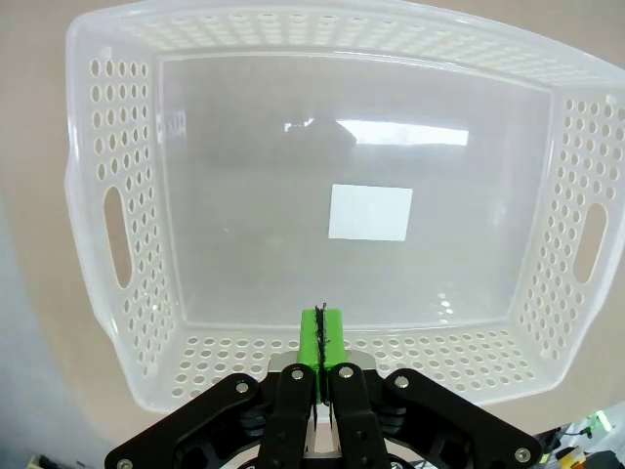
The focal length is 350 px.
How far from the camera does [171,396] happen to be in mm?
188

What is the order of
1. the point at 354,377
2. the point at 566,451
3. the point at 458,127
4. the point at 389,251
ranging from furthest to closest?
1. the point at 566,451
2. the point at 389,251
3. the point at 458,127
4. the point at 354,377

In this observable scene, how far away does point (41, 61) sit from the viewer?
0.534ft

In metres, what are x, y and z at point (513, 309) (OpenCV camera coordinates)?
(0.164, 0.057, 0.254)

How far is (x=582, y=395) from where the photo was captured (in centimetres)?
32.5

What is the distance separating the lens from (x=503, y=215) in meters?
0.221

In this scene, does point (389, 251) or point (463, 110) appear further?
point (389, 251)

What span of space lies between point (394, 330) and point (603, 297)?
0.152 m

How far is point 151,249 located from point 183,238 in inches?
0.96

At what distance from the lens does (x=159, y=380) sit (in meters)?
0.196

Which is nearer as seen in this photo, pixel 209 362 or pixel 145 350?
pixel 145 350

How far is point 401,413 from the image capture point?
0.096m

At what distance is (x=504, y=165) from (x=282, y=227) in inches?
5.94

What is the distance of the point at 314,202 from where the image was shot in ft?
0.694

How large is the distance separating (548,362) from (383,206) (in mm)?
168

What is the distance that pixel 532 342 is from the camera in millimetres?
228

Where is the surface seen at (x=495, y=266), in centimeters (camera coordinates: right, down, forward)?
(13.5, 2.0, 23.7)

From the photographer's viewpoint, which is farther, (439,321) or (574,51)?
(439,321)

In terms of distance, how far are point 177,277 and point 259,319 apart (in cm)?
6.4

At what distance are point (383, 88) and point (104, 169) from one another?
0.504ft

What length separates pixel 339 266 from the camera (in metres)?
0.229

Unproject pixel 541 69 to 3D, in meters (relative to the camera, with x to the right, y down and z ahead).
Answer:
(0.130, -0.097, 0.155)

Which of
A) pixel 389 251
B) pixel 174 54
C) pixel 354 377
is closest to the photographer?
pixel 354 377
